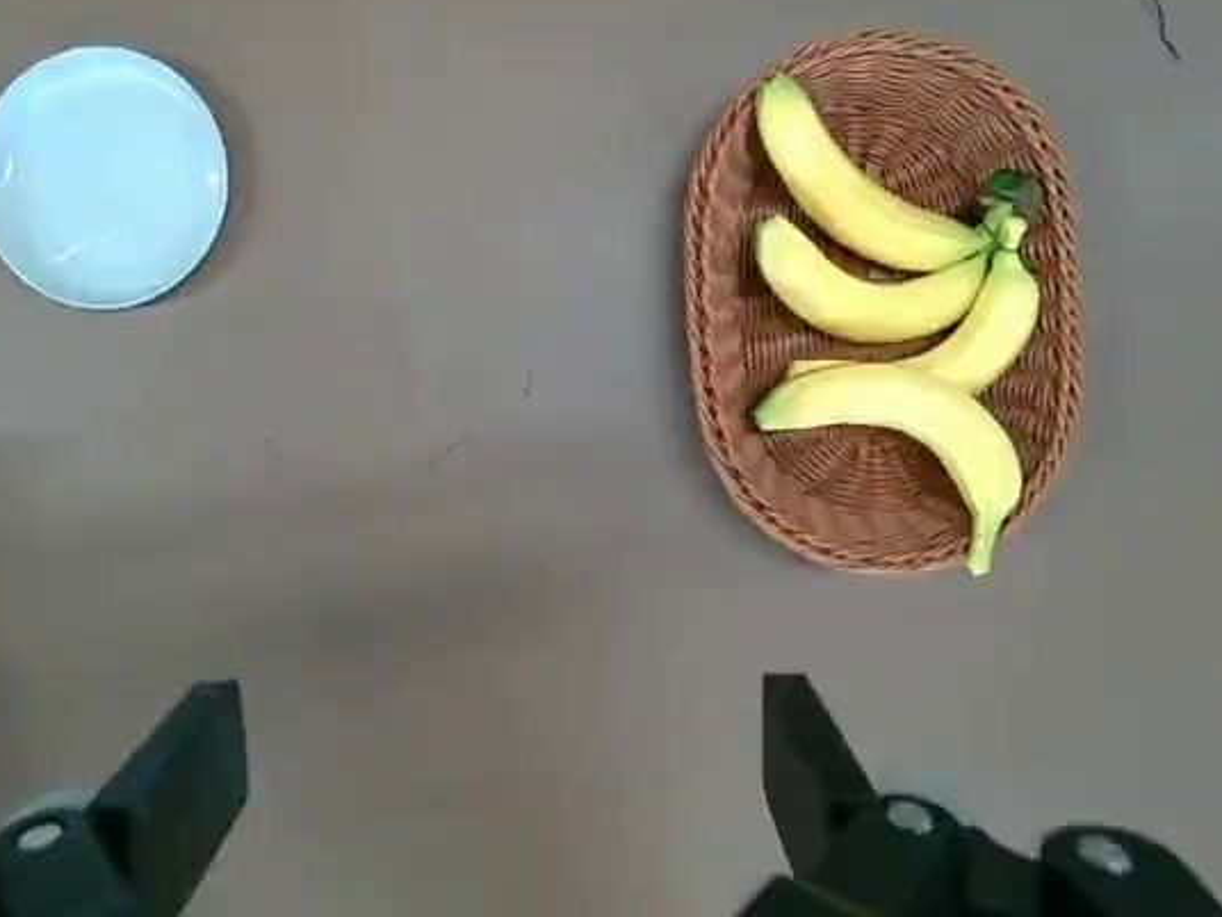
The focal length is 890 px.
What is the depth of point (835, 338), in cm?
61.2
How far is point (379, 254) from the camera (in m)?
0.640
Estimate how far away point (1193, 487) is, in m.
0.621
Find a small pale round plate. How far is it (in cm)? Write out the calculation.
Location: (103, 158)
Edges: (101, 49), (101, 309)
Size in pixels = 309 − 49 = 260 px
Real size ≈ 18.8 cm
Distance = focal length × real size / size in pixels = 890 × 18.8 / 260 = 64.4 cm
